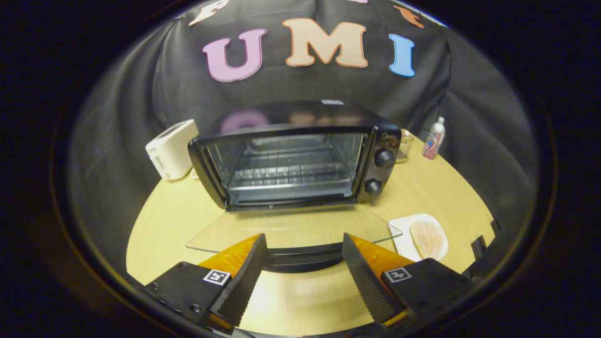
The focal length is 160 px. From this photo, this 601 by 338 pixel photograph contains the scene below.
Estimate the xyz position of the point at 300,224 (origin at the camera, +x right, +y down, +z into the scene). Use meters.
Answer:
(-0.002, 0.120, 0.284)

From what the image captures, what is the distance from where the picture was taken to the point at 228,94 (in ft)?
1.87

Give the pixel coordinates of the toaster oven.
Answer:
[294, 155]

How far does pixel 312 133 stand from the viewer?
20.3cm

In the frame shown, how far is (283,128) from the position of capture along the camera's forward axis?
198mm

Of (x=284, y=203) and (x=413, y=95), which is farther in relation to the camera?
(x=413, y=95)

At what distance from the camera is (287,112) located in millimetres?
270

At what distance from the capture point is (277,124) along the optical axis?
8.25 inches

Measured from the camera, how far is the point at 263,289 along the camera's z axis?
0.571 ft

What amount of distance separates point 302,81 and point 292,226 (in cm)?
60.4

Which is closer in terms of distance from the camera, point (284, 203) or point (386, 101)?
point (284, 203)

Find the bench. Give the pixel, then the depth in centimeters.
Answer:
(429, 188), 34.3 centimeters

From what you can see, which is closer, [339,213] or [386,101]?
[339,213]

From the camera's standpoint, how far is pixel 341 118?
0.753 ft

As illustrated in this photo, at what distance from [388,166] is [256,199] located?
9.63 inches

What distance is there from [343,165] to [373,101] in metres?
0.51

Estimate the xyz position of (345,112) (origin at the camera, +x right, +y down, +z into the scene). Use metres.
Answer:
(0.080, -0.117, 0.262)

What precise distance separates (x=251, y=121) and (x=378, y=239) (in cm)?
32.6

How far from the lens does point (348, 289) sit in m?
0.17
